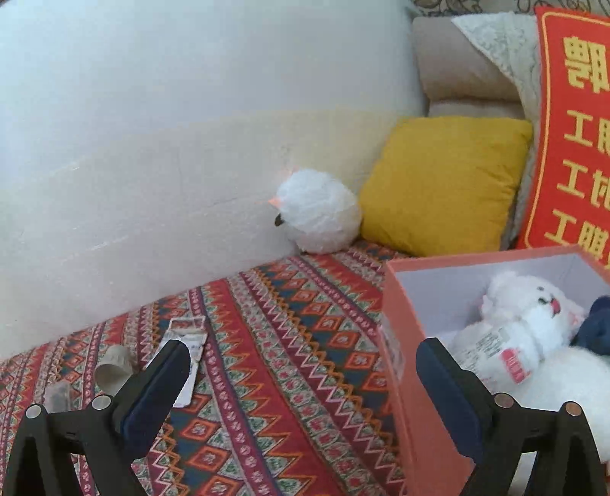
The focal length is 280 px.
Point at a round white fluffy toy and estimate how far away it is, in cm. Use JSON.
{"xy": [318, 211], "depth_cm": 54.0}
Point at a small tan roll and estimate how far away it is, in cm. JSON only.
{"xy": [114, 362], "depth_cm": 29.0}
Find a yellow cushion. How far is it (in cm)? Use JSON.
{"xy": [442, 183], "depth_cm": 48.1}
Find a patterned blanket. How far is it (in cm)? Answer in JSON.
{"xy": [289, 366], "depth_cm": 33.1}
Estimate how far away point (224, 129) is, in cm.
51.0
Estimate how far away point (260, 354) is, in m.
0.353
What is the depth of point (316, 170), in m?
0.625
